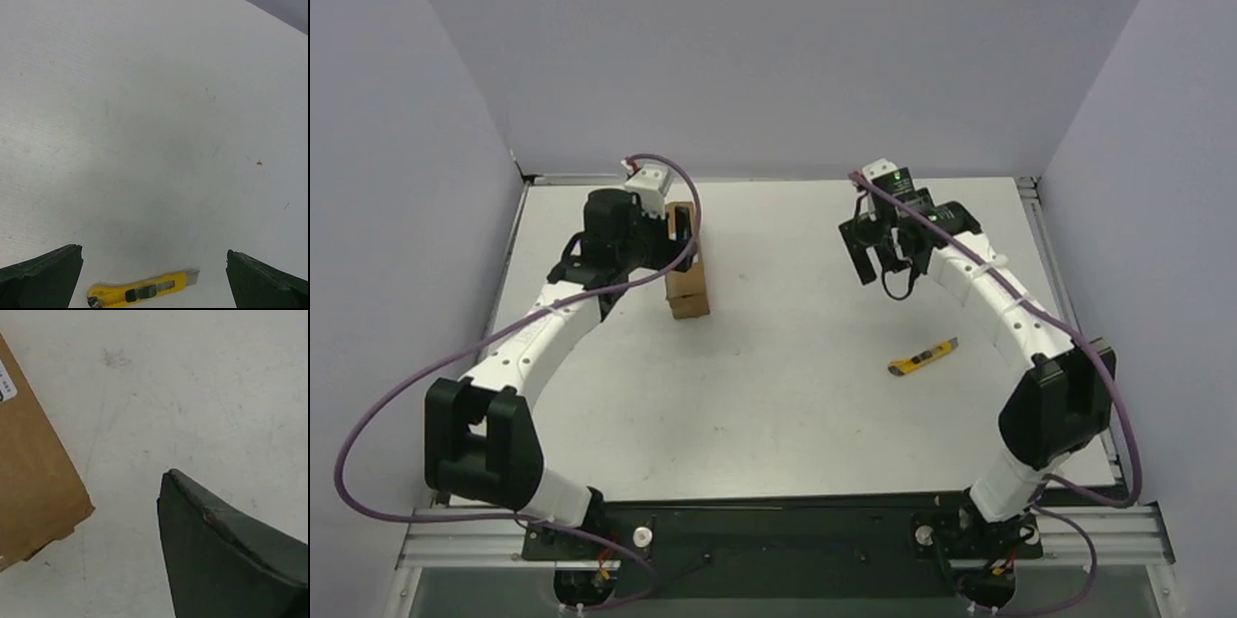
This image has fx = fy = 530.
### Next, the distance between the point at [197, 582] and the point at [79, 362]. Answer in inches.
10.2 inches.

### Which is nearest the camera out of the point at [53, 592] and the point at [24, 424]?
The point at [24, 424].

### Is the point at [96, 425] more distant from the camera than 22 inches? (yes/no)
No.

